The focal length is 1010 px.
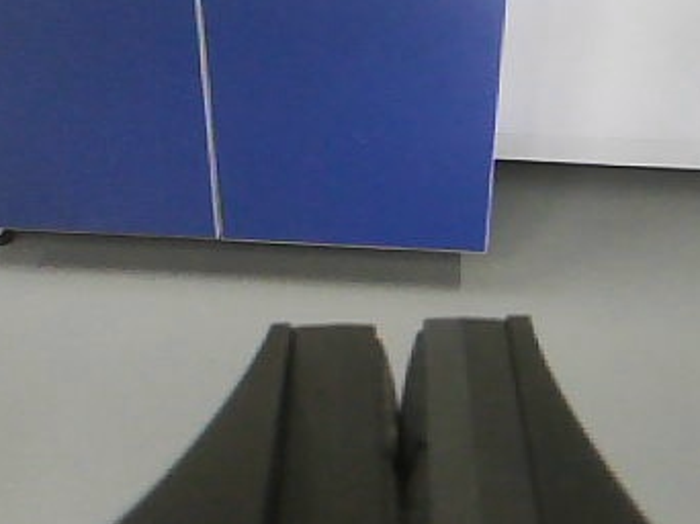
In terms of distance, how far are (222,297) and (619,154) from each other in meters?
0.720

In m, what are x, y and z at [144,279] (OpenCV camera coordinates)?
(-0.303, 0.024, 1.523)

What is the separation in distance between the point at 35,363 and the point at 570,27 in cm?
93.4

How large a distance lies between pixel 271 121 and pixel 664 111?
0.701 m

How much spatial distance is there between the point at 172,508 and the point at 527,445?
0.031m

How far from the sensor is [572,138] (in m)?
1.697

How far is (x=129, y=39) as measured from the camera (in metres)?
1.283

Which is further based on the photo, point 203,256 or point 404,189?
point 203,256

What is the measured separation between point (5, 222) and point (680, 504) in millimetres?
982

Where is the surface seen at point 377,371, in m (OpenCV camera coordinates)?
(0.003, 0.011, 0.106)

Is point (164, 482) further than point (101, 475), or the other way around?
point (101, 475)

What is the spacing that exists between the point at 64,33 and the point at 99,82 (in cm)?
7.8

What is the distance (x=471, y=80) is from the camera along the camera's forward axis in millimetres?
1274

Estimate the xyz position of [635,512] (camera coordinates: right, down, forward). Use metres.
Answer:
(0.023, 0.020, 0.085)

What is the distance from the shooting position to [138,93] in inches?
52.40

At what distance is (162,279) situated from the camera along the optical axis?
1.523m

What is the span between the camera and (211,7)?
1243 mm

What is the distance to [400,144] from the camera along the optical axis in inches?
52.86

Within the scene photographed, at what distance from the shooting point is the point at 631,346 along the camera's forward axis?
1.407 metres

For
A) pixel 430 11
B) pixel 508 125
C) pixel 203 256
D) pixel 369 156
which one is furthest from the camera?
pixel 508 125

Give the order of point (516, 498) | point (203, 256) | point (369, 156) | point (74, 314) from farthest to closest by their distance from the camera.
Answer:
point (203, 256)
point (74, 314)
point (369, 156)
point (516, 498)

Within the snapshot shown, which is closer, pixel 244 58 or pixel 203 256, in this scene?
pixel 244 58

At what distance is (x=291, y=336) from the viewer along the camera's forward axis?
11.1cm
